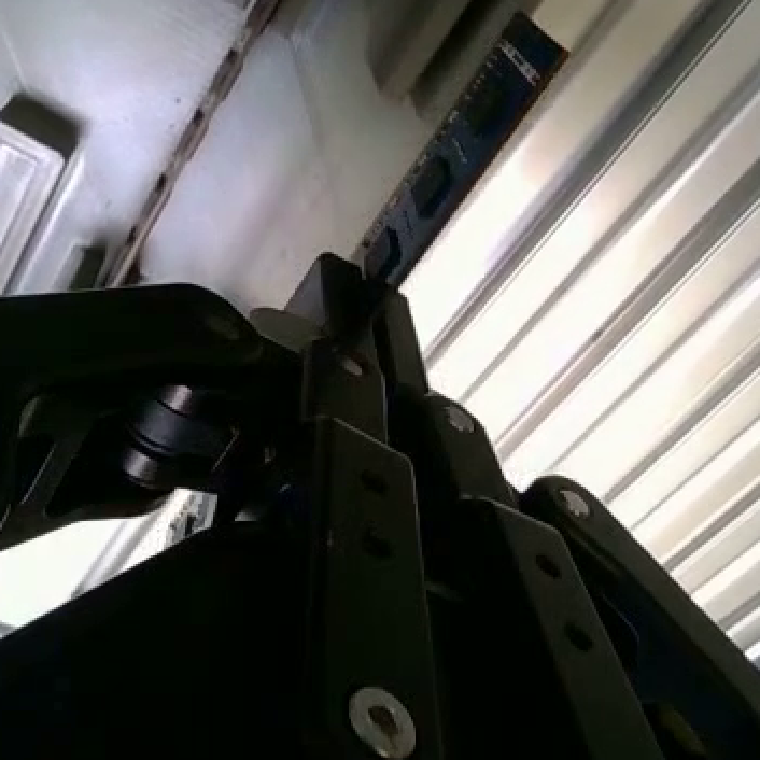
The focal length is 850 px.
[INFO] the ram near (461, 149) real-world length (inches): 1.9
